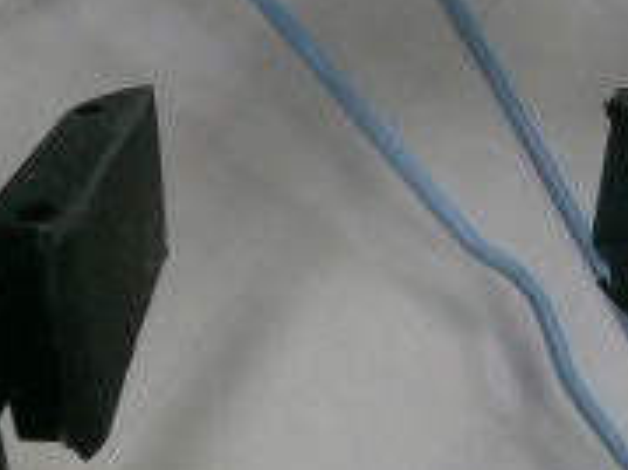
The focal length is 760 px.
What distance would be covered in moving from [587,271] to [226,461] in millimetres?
107

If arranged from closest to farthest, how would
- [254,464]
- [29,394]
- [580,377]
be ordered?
[29,394]
[254,464]
[580,377]

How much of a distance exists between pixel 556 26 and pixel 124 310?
18.4 centimetres

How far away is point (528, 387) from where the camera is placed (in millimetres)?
188

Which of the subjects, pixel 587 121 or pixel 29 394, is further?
pixel 587 121

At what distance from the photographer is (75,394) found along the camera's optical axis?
0.08 meters

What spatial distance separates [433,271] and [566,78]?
3.11 inches

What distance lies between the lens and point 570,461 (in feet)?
0.60

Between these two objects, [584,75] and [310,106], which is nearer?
[310,106]

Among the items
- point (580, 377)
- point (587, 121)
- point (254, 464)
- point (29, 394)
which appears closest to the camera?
point (29, 394)

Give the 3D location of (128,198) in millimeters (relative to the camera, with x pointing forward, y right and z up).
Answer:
(96, -23, 5)

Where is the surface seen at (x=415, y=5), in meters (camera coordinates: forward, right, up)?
(0.221, 0.030, 0.068)

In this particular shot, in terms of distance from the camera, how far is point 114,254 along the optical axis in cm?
8.9

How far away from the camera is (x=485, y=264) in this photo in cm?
19.7

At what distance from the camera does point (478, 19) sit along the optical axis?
0.737ft

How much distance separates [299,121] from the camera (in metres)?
0.20

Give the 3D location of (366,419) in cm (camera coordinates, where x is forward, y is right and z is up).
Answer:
(17.5, 1.2, -4.2)

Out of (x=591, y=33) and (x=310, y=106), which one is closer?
(x=310, y=106)

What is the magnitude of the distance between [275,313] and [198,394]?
0.084 feet

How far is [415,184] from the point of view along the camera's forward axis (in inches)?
7.86

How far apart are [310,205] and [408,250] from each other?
2.7 cm

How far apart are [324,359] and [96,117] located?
94 millimetres

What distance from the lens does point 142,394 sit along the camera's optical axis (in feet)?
0.54
